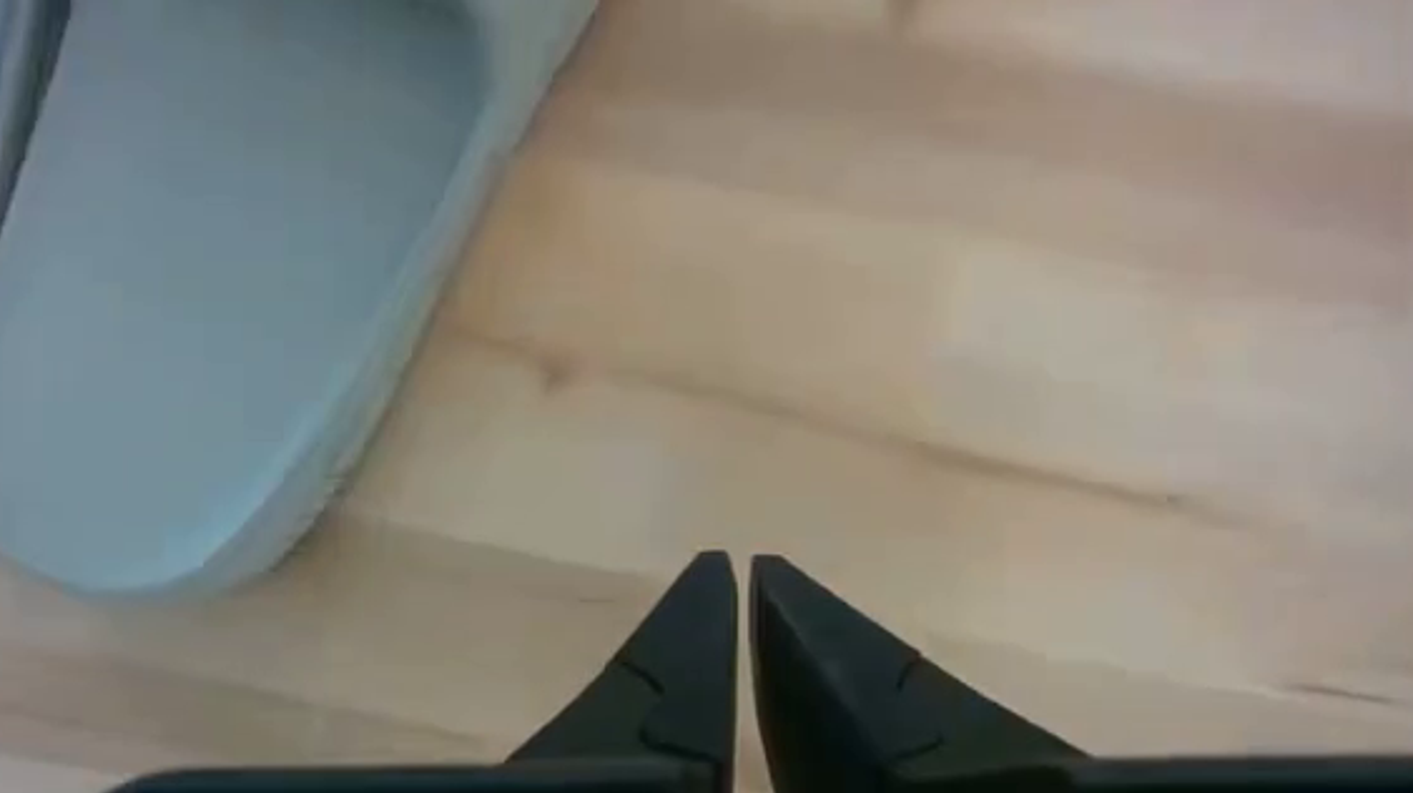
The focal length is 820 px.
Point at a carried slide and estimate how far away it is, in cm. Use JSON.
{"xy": [274, 136], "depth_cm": 18.7}
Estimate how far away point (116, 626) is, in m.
0.19
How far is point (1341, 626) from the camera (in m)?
0.18
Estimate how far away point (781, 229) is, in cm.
18.4
